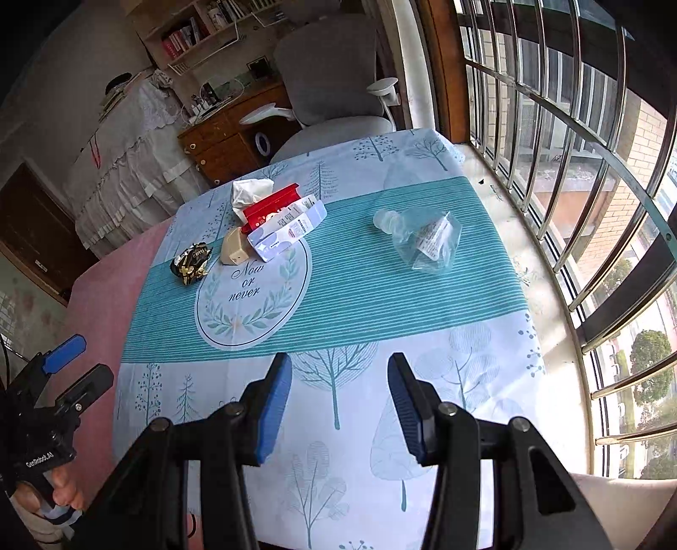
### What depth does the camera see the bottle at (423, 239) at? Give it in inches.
The camera is 10.3 in from the bottle at (423, 239).

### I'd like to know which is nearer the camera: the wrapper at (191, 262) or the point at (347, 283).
That would be the point at (347, 283).

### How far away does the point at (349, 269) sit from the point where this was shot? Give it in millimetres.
Looks like 306 mm.

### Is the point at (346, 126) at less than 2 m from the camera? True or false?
True

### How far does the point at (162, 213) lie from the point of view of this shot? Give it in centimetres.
The depth is 139.1 cm.

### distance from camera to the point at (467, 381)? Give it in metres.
Depth: 0.204 m.

